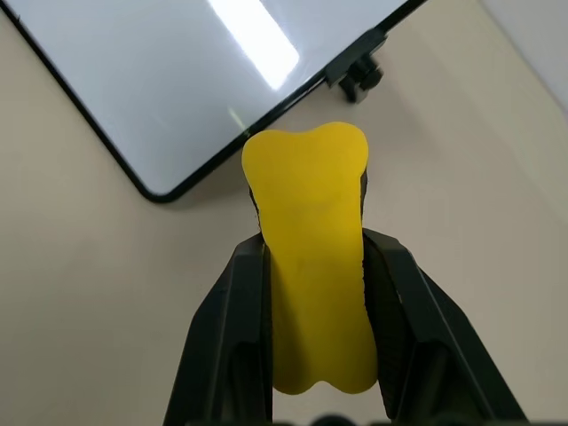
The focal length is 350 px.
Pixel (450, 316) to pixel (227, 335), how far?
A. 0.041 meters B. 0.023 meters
A. 0.041 meters

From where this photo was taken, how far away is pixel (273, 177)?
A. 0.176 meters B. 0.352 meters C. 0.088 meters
C. 0.088 meters

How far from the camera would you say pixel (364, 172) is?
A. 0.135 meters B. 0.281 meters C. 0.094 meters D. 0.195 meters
C. 0.094 meters

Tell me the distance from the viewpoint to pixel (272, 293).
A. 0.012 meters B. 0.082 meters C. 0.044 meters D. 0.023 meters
B. 0.082 meters

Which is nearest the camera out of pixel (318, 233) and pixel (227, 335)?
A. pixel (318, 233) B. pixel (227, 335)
B. pixel (227, 335)

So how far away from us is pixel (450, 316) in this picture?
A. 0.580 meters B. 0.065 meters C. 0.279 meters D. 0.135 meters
B. 0.065 meters

